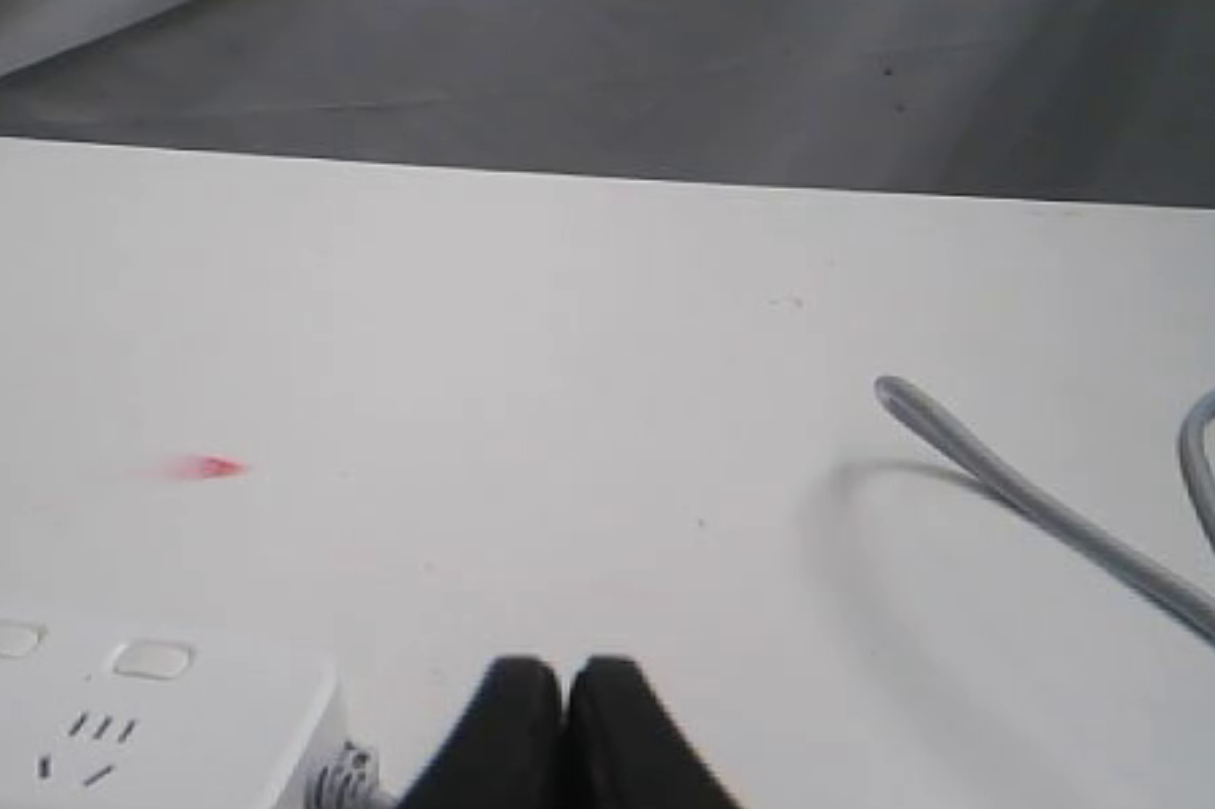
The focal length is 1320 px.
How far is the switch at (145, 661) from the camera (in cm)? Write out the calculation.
Real size: about 1.9 cm
Opposite edges: (114, 661), (189, 661)
Apparent size = 189 - 114 = 75 px
Distance from the camera = focal length * real size / apparent size = 1320 * 1.9 / 75 = 33.4 cm
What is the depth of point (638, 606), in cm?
41.0
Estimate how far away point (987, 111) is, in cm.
119.0
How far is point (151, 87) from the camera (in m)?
1.26
